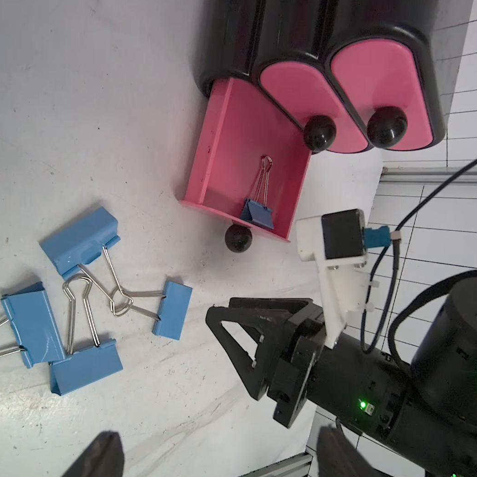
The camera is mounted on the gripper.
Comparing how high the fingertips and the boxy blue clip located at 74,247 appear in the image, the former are lower.
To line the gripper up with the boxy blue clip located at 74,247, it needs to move 94 millimetres to the left.
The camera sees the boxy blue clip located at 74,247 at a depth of 219 millimetres.
